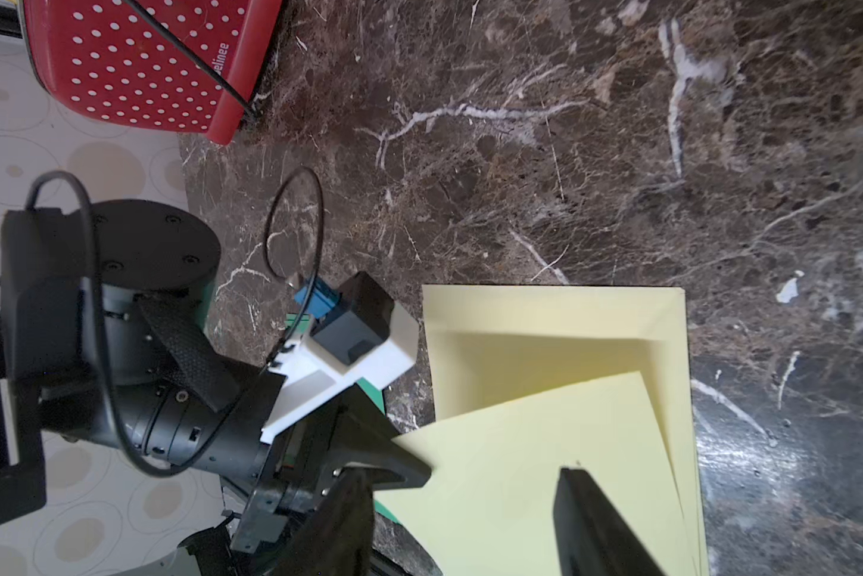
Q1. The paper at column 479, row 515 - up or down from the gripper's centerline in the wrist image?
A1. Down

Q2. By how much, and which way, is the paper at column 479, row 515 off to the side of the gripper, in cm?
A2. Right: 1.0 centimetres

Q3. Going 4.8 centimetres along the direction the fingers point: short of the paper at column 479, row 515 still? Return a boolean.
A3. True

